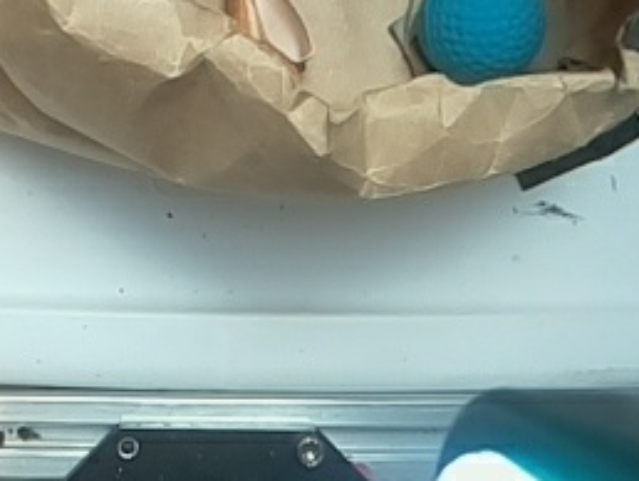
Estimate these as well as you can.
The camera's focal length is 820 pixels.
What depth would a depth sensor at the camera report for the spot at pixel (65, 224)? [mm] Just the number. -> 280
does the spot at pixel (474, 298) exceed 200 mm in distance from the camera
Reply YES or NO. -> YES.
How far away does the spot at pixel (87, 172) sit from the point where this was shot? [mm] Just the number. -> 281
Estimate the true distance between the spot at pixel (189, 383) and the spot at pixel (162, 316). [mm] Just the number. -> 25
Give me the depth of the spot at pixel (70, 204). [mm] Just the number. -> 280
